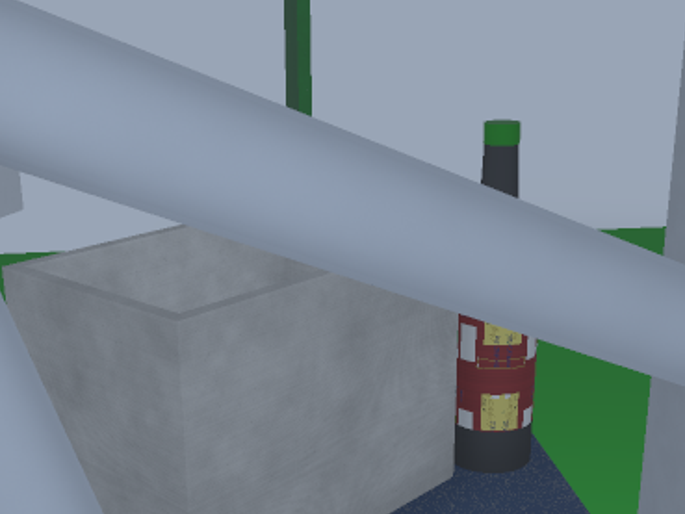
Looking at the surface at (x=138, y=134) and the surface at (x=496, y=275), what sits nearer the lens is the surface at (x=138, y=134).
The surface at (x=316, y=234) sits 291 millimetres from the camera.
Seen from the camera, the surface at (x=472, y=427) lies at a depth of 908 millimetres.
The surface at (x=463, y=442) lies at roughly 918 millimetres from the camera.
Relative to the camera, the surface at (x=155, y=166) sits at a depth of 266 millimetres.
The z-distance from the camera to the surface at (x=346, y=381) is 771 millimetres.
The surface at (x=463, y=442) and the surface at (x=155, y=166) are 696 millimetres apart.
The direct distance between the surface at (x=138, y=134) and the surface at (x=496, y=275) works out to 117 millimetres.
